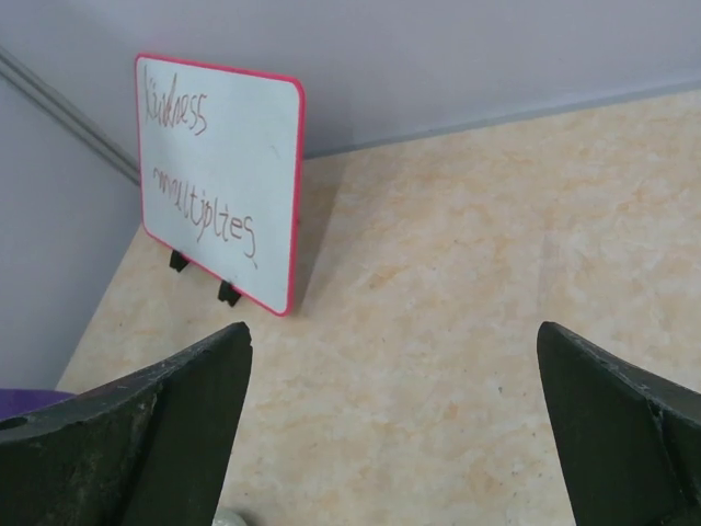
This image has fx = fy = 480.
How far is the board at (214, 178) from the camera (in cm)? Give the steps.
Actual span ≈ 29.4 cm
Edge pixels: (209, 271), (221, 66)
Apparent span = √((221 − 209)² + (271 − 66)²) = 205 px
Distance = focal length × actual span ÷ apparent span = 480 × 29.4 ÷ 205 = 68.8 cm
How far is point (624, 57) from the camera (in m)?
0.620
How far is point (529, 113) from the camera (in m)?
0.705
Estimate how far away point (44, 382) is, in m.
0.800
